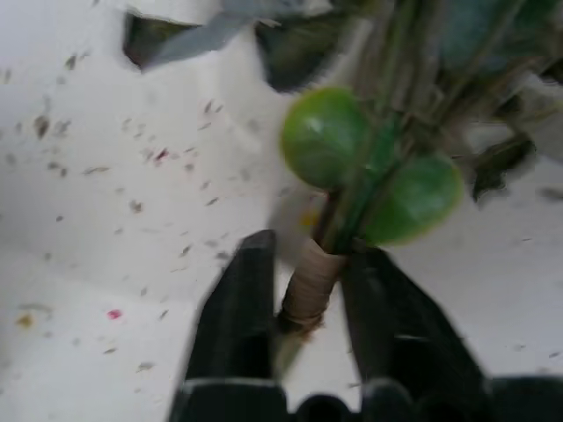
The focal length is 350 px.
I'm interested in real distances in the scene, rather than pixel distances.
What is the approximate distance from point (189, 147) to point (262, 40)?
1.55 inches

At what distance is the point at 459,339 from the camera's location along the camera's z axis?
69mm

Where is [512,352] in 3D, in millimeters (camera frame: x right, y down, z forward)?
(84, 51, 124)

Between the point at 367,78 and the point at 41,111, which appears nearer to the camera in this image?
the point at 367,78

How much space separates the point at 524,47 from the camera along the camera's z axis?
0.072 metres

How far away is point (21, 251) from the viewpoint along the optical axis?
0.393 ft

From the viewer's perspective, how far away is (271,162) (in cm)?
10.7

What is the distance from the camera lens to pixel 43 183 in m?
0.113

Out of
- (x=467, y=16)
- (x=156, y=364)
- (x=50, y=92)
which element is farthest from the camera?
(x=156, y=364)

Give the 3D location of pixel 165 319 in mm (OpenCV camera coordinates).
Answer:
(-41, 40, 126)

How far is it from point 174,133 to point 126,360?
8.9 centimetres

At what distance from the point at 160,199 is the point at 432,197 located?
8.2 cm

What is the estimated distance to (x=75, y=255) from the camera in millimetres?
120

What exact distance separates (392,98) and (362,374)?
0.060m

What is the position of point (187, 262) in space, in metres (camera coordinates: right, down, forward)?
(-0.031, 0.018, 0.119)

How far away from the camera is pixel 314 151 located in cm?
8.7

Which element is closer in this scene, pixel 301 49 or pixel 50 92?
pixel 301 49

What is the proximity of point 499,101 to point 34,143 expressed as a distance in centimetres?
13.3

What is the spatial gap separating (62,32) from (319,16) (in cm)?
7.6

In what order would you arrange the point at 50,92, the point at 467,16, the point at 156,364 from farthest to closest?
the point at 156,364
the point at 50,92
the point at 467,16

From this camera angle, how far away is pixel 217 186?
0.112 metres

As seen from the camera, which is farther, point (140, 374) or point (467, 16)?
point (140, 374)

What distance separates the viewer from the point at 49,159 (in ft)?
0.364
